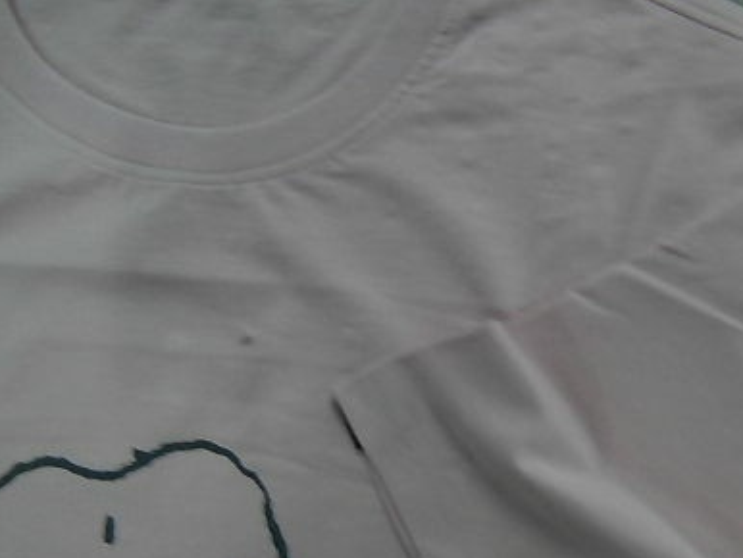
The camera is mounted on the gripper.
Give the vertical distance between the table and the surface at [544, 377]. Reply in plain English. It's 0.0 cm up.
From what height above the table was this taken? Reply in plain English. The camera is at 27.4 cm.
